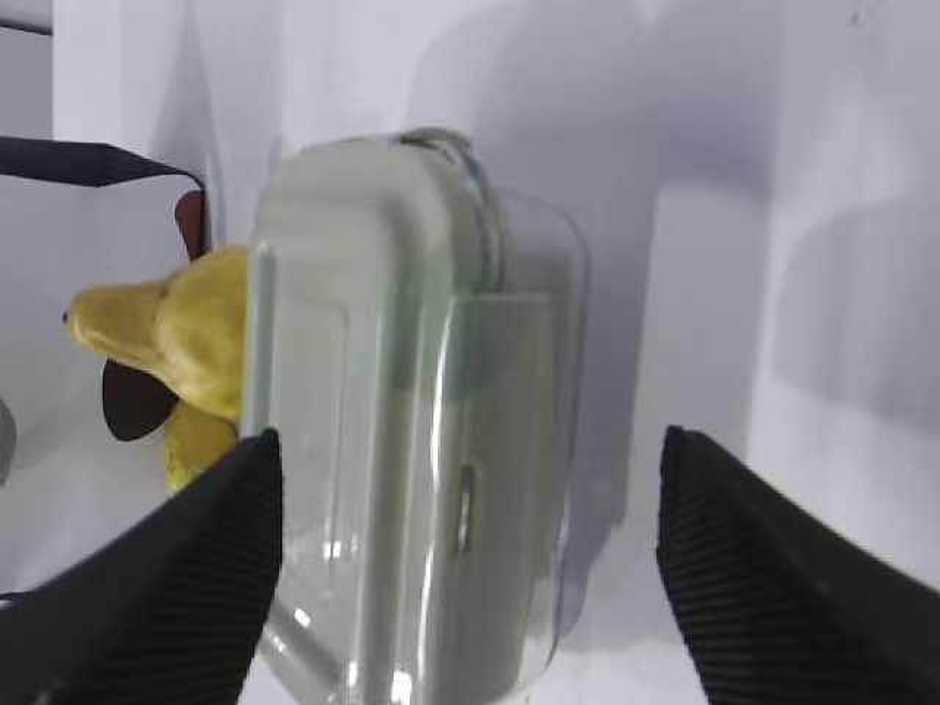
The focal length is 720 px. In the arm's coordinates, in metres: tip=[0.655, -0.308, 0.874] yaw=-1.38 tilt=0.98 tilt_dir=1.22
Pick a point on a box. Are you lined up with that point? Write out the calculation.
Box: at (398, 426)
Where the gripper would land if it went straight down: (688, 439)
Offset right in the image ≈ -0.028 m
Offset up in the image ≈ 0.006 m
Image right, in the arm's axes = (cos(yaw), sin(yaw)) = (cos(-1.38), sin(-1.38)) = (0.190, -0.982)
Image up, in the arm's axes = (-sin(yaw), cos(yaw)) = (0.982, 0.190)
Move = offset right * image right + offset up * image up = -0.028 * (0.190, -0.982) + 0.006 * (0.982, 0.190) = (0.001, 0.029) m
Goal = tip + move = (0.655, -0.308) + (0.001, 0.029) = (0.656, -0.279) m
Distance to move = sqrt(0.001^2 + 0.029^2) = 0.029 m
Lined up (within 0.02 m)? 0.029 >= 0.02, so no
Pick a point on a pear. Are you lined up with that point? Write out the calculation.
Pear: at (184, 345)
Where the gripper would land if it went straight down: (688, 439)
Offset right in the image ≈ -0.173 m
Offset up in the image ≈ 0.021 m
Image right, in the arm's axes = (cos(yaw), sin(yaw)) = (cos(-1.38), sin(-1.38)) = (0.190, -0.982)
Image up, in the arm's axes = (-sin(yaw), cos(yaw)) = (0.982, 0.190)
Move = offset right * image right + offset up * image up = -0.173 * (0.190, -0.982) + 0.021 * (0.982, 0.190) = (-0.012, 0.174) m
Goal = tip + move = (0.655, -0.308) + (-0.012, 0.174) = (0.643, -0.134) m
Distance to move = sqrt((-0.012)^2 + 0.174^2) = 0.174 m
Lined up (within 0.02 m)? 0.174 >= 0.02, so no
